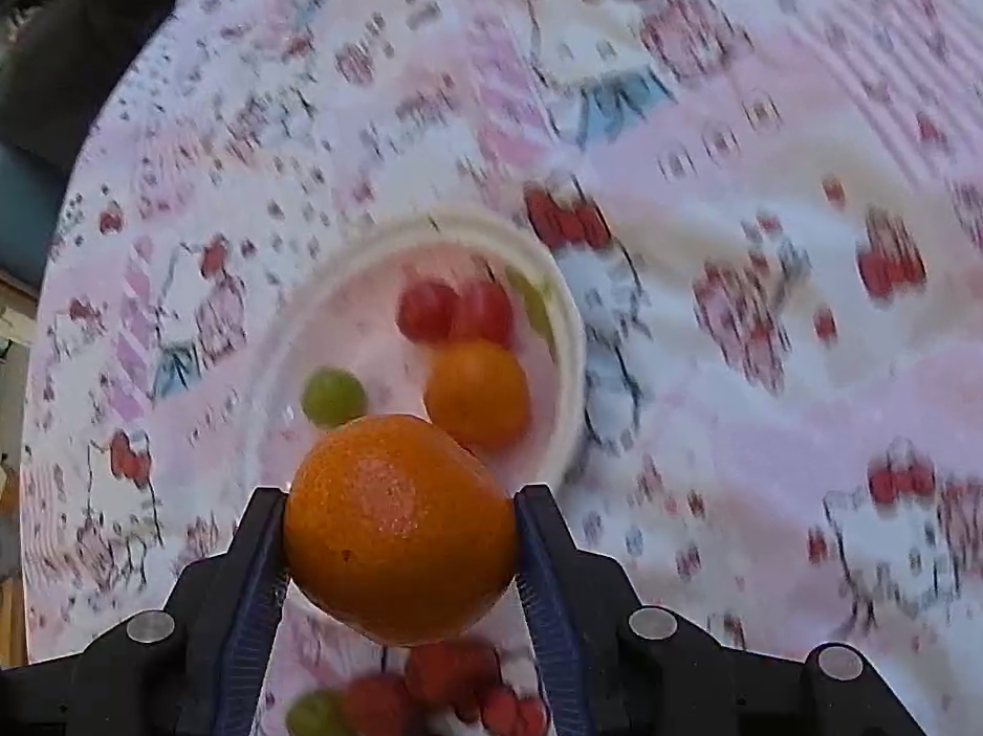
the orange seen at (395, 525) width (real): 4.1 centimetres
distance the plate seen at (336, 321) to the pink bedspread seen at (844, 9): 30.4 centimetres
estimated depth of the orange seen at (395, 525): 9.9 centimetres
